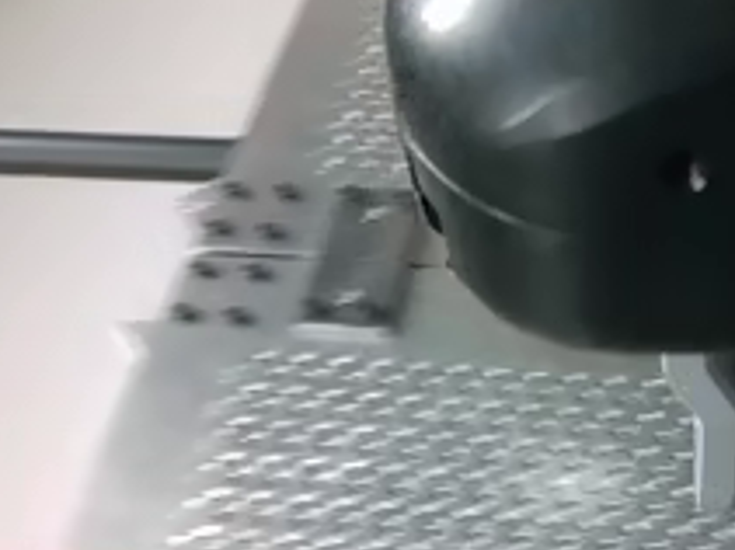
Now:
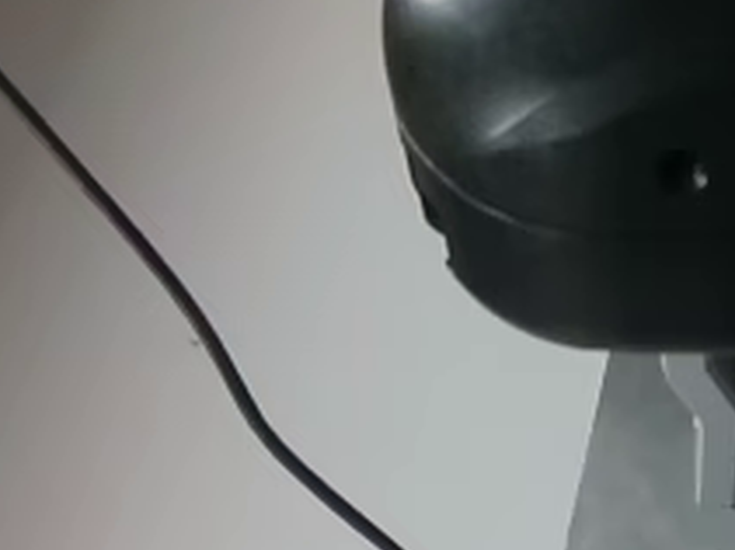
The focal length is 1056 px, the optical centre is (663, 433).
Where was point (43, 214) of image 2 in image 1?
out of view
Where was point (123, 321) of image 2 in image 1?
out of view
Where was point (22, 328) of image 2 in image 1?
out of view
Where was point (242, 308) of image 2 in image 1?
out of view
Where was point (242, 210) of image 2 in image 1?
out of view
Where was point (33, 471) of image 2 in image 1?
out of view
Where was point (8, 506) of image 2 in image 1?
out of view
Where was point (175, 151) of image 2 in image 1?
out of view
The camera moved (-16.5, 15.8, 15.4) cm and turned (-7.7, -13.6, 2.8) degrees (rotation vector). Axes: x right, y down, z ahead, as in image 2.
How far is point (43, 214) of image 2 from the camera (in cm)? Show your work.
Match in image 1: out of view, so can't triangulate
Depth ≈ 150.7 cm
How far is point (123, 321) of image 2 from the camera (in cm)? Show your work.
Match in image 1: out of view, so can't triangulate
Depth ≈ 137.3 cm
